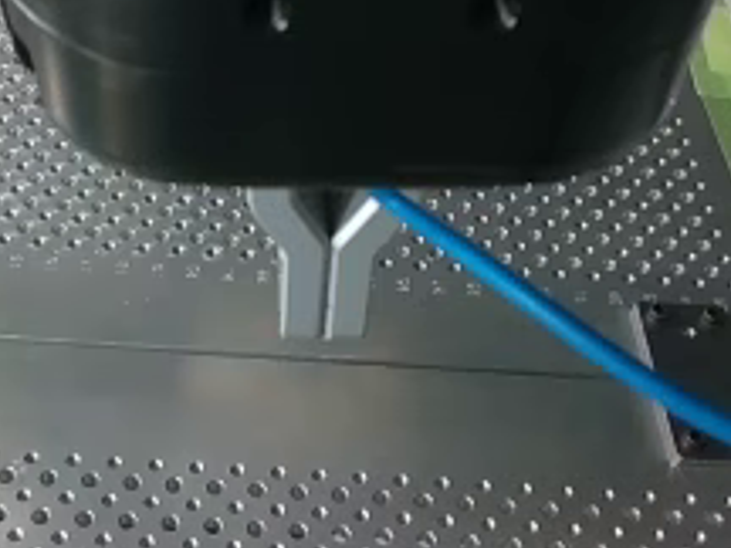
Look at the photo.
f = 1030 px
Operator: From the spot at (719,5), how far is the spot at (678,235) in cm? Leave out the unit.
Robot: 25.4
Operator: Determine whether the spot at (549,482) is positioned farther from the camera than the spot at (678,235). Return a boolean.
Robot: false
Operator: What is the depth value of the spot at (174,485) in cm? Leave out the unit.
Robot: 48.8
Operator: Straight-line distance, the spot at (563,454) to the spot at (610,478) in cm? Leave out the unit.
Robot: 2.4
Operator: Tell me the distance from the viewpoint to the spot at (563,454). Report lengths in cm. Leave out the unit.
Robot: 52.9
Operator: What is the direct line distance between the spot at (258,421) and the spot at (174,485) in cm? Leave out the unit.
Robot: 5.4
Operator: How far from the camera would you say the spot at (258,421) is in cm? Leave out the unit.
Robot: 51.5
